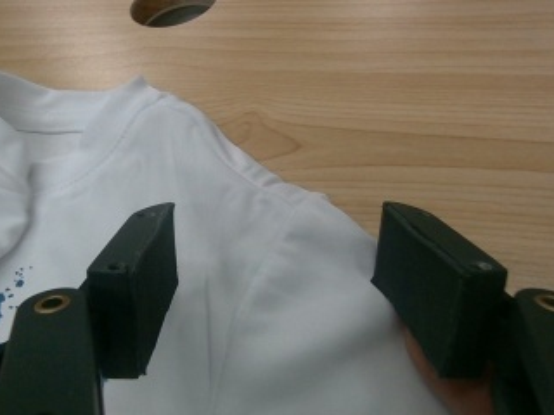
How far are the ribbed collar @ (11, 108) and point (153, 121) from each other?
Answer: Around 7.2 cm, point to point.
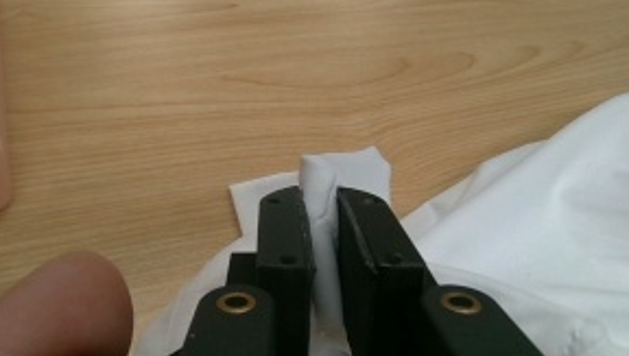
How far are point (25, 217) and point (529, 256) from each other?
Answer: Around 17.9 cm, point to point.
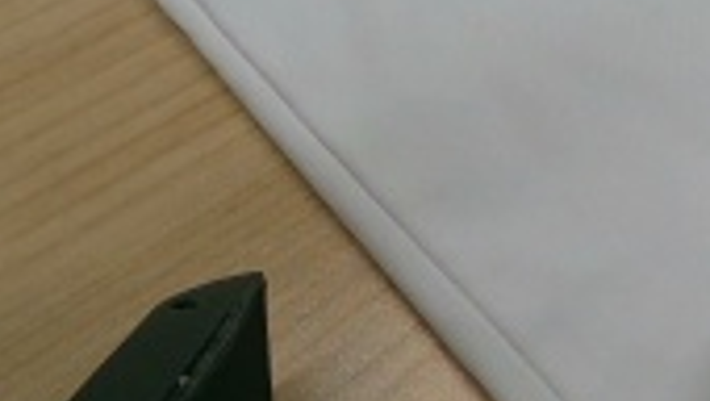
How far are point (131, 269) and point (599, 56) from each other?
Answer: Around 7.4 cm, point to point.
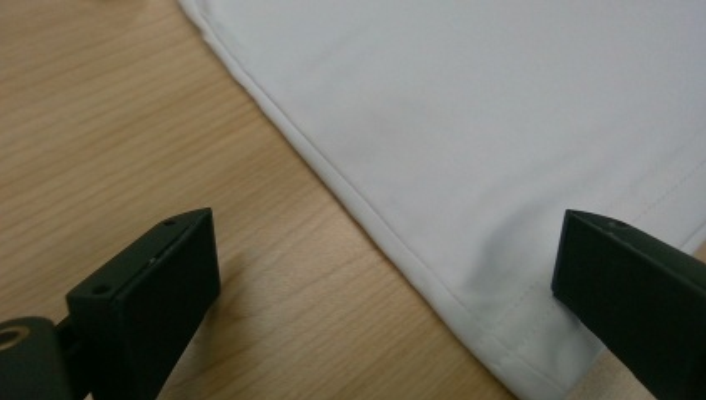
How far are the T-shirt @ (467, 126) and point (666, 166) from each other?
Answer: Around 7.1 cm, point to point.
